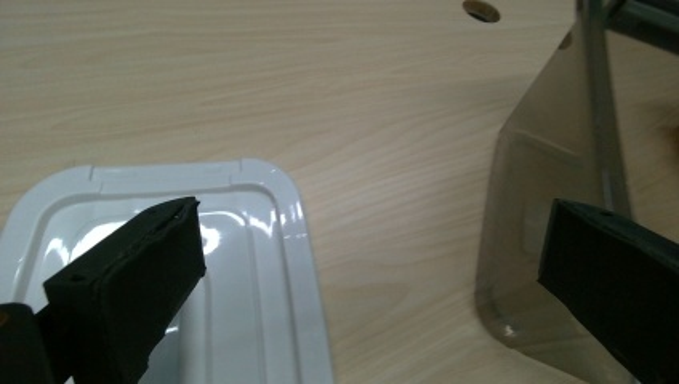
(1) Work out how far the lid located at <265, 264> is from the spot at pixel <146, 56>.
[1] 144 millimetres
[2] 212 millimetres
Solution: 2
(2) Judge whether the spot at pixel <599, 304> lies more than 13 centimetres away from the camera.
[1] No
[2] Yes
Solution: 1
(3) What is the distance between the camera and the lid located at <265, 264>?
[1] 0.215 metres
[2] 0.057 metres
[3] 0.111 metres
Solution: 1
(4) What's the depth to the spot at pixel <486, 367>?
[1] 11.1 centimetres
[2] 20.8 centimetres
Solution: 2
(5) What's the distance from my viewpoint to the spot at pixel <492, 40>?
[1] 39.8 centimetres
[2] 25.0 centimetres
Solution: 1
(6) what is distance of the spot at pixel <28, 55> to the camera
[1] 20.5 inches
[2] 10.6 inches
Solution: 2
